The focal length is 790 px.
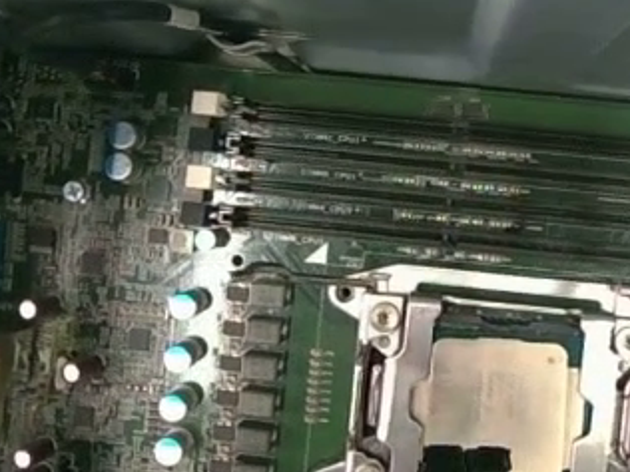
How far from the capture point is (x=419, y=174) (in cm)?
22.5

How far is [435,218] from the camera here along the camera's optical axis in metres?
0.226

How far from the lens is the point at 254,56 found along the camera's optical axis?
0.736ft

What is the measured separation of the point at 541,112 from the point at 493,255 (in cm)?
4.3

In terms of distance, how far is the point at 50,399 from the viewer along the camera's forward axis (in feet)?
0.806

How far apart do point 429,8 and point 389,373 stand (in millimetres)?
108

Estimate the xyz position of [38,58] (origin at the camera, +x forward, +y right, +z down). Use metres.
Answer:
(0.241, -0.081, -0.053)

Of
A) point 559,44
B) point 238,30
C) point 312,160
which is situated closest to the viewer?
point 559,44

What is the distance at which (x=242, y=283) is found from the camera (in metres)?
0.235

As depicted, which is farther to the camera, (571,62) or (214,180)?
(214,180)

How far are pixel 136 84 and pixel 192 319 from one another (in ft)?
0.232

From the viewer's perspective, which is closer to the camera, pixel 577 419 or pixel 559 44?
pixel 559 44

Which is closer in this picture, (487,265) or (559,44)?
(559,44)

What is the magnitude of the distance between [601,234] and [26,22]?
0.520ft

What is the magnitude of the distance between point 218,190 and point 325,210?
0.031 metres

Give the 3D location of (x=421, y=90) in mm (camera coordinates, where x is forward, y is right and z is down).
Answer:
(225, 31, -42)

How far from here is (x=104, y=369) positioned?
9.54 inches

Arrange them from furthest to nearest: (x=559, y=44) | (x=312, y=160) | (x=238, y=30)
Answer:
(x=312, y=160) > (x=238, y=30) > (x=559, y=44)

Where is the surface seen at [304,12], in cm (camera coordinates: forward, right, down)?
(17.9, -0.2, -5.1)

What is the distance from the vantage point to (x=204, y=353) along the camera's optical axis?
0.238m

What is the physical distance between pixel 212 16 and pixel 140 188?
6.5 cm

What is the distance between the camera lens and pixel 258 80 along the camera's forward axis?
231 millimetres

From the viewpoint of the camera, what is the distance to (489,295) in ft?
0.732
